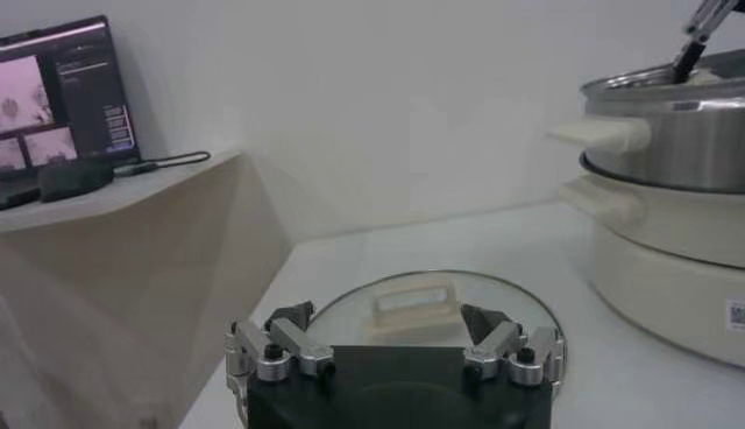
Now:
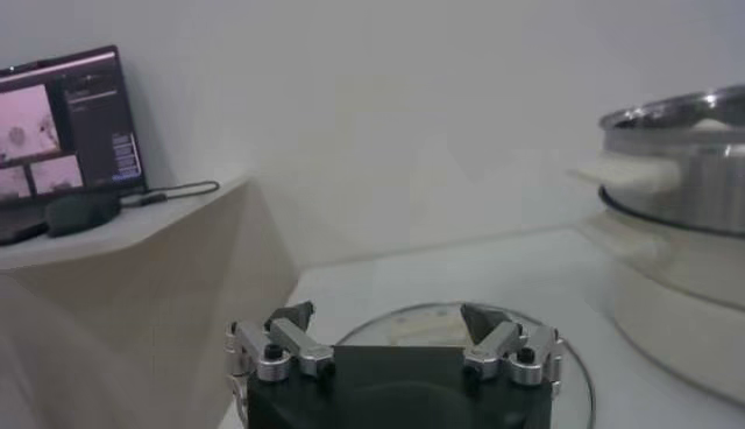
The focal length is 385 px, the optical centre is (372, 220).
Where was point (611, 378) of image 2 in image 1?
[586, 336]
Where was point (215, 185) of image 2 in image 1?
[207, 155]
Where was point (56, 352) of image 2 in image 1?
[57, 323]
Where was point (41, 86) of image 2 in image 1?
[32, 57]
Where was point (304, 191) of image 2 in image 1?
[297, 164]
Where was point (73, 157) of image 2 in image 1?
[67, 129]
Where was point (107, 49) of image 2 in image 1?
[97, 19]
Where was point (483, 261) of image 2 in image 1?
[473, 233]
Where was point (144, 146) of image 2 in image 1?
[137, 118]
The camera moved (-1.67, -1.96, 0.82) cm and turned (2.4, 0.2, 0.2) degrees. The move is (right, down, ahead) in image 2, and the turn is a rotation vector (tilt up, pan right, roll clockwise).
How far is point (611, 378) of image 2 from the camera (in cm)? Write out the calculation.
Match in image 1: (586, 336)
Lens distortion: small
With the camera's turn undone = (586, 336) rotated by (-2.4, -0.2, -0.2) degrees = (588, 353)
Shift in y = 353 − 378 = -25 px
Pixels from centre = 353 − 220 = 133 px
Depth = (focal length × move down − pixels from centre × move ahead) ÷ shift = (385 × (-1.96) − 133 × 0.82) ÷ (-25) = (-754.6 − 109.06) ÷ (-25) = -863.66 ÷ (-25) = 34.5 cm
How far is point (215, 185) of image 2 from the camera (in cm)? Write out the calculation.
Match in image 1: (207, 155)
Lens distortion: small
With the camera's turn undone = (207, 155) rotated by (-2.4, -0.2, -0.2) degrees = (206, 172)
Shift in y = 172 − 185 = -13 px
Pixels from centre = 172 − 220 = -48 px
Depth = (focal length × move down − pixels from centre × move ahead) ÷ shift = (385 × (-1.96) − (-48) × 0.82) ÷ (-13) = (-754.6 − (-39.36)) ÷ (-13) = -715.24 ÷ (-13) = 55.0 cm
